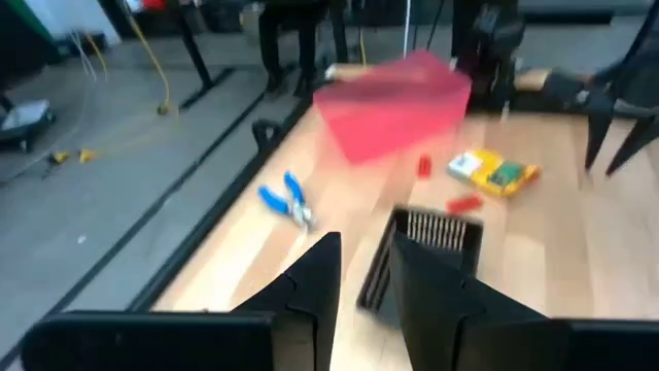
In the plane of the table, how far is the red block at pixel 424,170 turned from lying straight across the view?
~79 degrees

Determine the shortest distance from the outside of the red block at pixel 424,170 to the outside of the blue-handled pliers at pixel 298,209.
~196 millimeters

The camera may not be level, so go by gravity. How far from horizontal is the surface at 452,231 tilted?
~78 degrees

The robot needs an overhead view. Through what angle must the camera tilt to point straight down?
~48 degrees

